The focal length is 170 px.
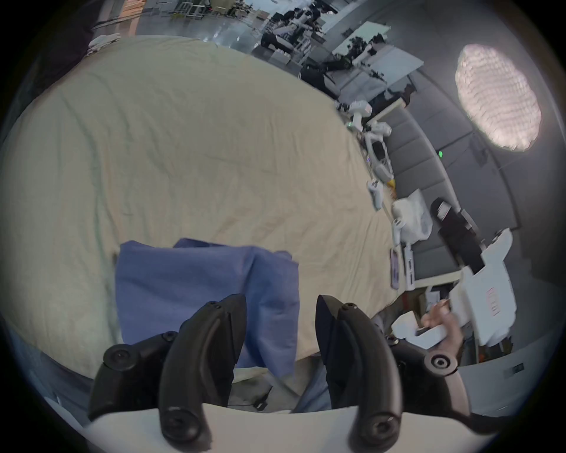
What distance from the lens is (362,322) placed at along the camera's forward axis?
6.4cm

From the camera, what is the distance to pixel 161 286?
160mm

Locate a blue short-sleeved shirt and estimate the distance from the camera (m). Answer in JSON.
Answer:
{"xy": [207, 290], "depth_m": 0.192}

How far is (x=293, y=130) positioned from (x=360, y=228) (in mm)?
359

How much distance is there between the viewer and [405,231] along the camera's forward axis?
689 mm

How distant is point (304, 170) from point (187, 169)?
0.892ft

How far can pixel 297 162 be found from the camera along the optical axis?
398 mm

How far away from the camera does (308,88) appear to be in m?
0.706

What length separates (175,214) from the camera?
20.7cm

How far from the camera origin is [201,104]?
28.3 cm

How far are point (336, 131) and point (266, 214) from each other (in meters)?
0.591

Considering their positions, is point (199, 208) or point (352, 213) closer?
point (199, 208)

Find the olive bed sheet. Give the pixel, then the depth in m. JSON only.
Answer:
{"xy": [184, 137], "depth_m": 0.242}

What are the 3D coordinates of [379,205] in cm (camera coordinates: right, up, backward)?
(38.9, 8.7, -60.4)

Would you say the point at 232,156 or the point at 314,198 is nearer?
the point at 232,156

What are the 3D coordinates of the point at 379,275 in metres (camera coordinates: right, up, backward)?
(0.321, -0.160, -0.483)

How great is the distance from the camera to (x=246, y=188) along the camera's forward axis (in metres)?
0.290

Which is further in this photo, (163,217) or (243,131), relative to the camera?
(243,131)

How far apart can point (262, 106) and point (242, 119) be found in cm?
11.8
